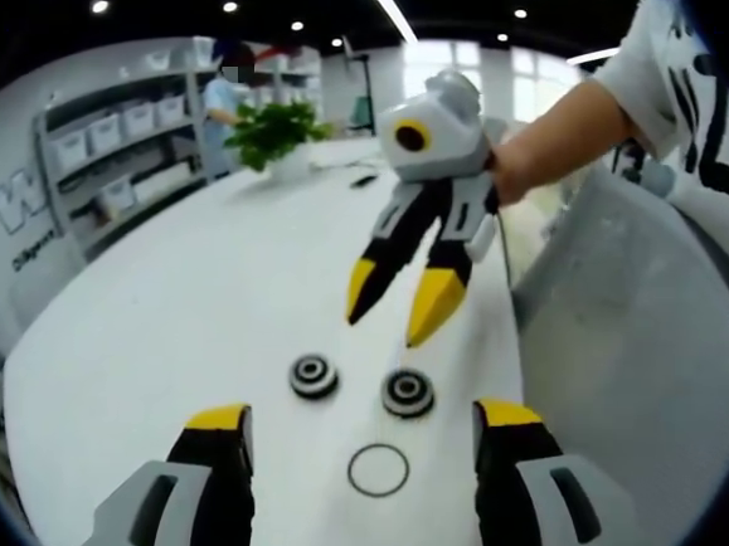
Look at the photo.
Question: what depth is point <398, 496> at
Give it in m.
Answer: 0.136 m

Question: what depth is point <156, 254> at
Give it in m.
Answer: 0.513 m

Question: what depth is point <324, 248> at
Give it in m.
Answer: 0.429 m

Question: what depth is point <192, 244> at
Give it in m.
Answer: 0.524 m

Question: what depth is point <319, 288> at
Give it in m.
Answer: 0.340 m

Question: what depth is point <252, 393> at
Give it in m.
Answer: 0.215 m

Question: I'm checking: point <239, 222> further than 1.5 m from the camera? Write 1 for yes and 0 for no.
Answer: 0

